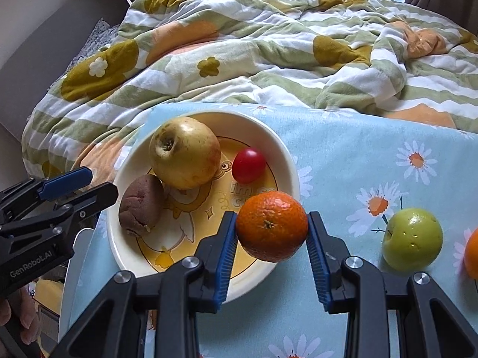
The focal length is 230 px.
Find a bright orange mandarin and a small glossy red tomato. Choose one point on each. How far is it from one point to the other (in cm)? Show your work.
Bright orange mandarin: at (270, 225), depth ≈ 10.0 cm
Small glossy red tomato: at (249, 164), depth ≈ 21.2 cm
Difference across the image ≈ 3.2 cm
Depth difference = 21.2 − 10.0 = 11.2 cm
Distance = √(difference across the image² + depth difference²) = √(3.2² + 11.2²) = 11.6 cm
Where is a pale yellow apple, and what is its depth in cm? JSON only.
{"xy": [185, 157], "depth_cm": 19.1}
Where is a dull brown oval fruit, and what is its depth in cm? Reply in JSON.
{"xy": [141, 205], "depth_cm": 19.2}
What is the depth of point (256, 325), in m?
0.164
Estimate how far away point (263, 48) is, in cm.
60.0
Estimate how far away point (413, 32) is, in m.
0.581
